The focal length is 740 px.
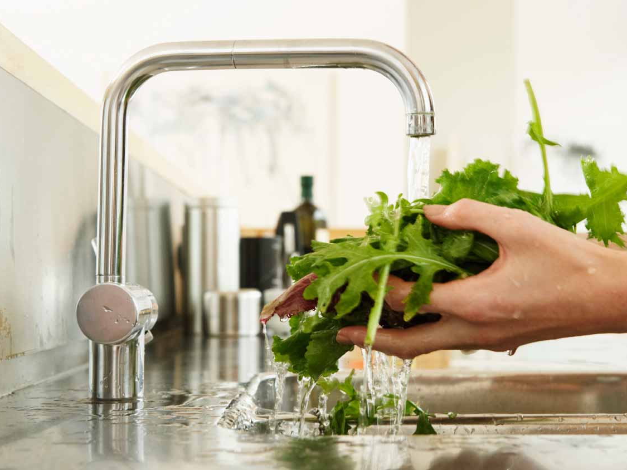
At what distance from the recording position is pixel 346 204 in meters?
4.45

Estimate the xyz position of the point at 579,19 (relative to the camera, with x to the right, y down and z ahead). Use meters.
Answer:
(1.46, -1.19, 4.01)

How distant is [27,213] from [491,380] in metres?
0.64

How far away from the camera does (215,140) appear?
4614 mm

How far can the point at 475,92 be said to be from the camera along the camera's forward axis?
4108 mm

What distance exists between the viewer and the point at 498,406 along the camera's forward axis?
1020mm

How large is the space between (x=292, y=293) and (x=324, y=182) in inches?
158

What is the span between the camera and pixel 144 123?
4.61 m

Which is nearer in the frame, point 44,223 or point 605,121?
point 44,223

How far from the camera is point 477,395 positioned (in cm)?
101

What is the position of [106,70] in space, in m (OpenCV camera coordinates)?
(-1.25, -1.00, 4.49)

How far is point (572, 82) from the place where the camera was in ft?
13.1

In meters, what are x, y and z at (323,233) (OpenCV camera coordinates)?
(0.03, -0.01, 2.32)

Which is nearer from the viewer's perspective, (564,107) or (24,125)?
(24,125)

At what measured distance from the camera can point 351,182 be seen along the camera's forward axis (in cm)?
447

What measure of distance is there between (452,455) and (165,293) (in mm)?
1277

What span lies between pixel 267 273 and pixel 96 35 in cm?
293

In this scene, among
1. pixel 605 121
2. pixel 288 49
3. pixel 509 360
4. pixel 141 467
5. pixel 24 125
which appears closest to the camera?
pixel 141 467

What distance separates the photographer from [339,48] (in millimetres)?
640

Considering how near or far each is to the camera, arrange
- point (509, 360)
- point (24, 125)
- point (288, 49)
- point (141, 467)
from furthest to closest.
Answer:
1. point (509, 360)
2. point (24, 125)
3. point (288, 49)
4. point (141, 467)

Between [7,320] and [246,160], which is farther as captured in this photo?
[246,160]

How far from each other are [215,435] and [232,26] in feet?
13.9

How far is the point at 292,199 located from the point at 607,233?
161 inches
